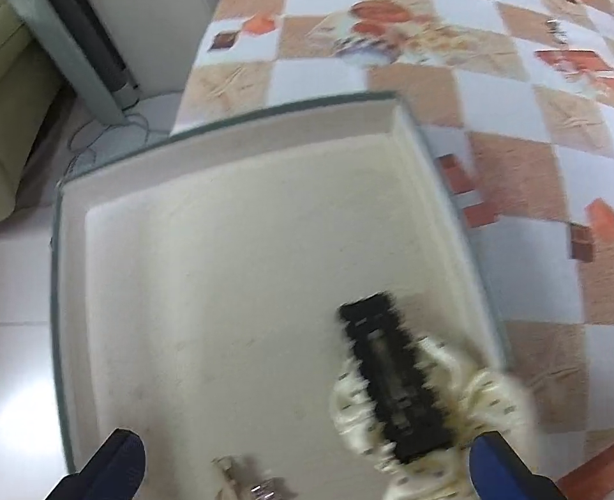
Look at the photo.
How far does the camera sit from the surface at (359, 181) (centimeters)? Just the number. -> 22.7
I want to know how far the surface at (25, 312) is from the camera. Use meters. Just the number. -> 0.829
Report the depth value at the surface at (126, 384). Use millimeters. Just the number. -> 187
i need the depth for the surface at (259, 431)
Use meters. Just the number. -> 0.174
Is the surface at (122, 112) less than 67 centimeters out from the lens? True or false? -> False.
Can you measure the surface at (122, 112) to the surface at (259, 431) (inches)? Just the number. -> 42.7
